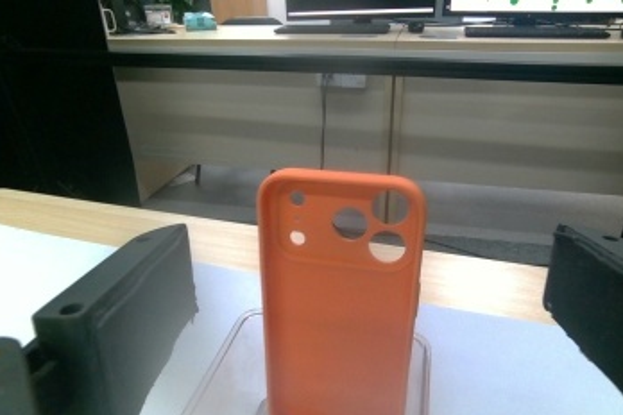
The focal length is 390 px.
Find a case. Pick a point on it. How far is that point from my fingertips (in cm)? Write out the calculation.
Where the fingertips would meet: pixel (364, 243), depth ≈ 11.2 cm
Case: pixel (341, 303), depth ≈ 19.1 cm
Ahead = object depth - fingertip depth = 19.1 - 11.2 = 7.9 cm
Right of the fingertips ≈ -0.5 cm
Down from the fingertips ≈ 3.5 cm
Distance = sqrt(ahead^2 + right^2 + down^2) = sqrt(7.9^2 + (-0.5)^2 + 3.5^2) = 8.7 cm
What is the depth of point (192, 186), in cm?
201.5
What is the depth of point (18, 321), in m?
0.306
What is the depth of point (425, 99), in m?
1.304
